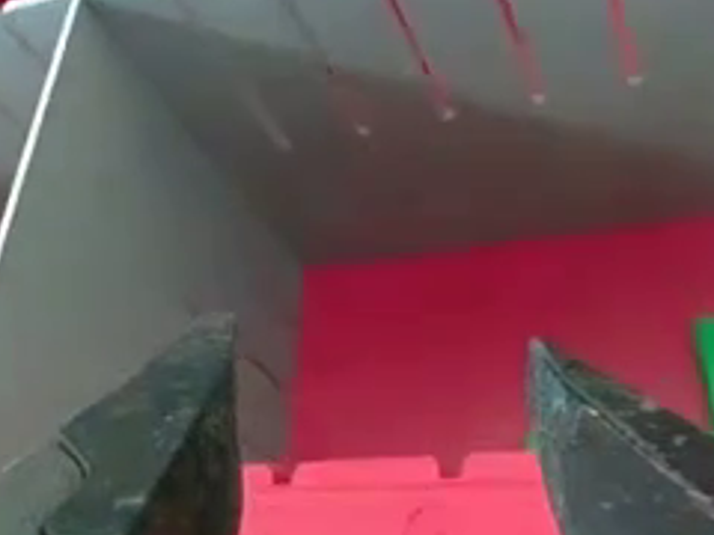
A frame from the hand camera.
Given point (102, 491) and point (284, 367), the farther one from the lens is point (284, 367).
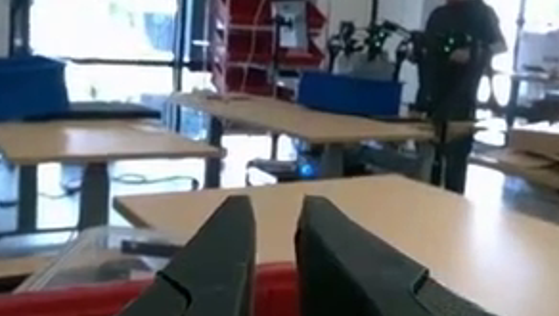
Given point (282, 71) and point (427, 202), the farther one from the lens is point (282, 71).
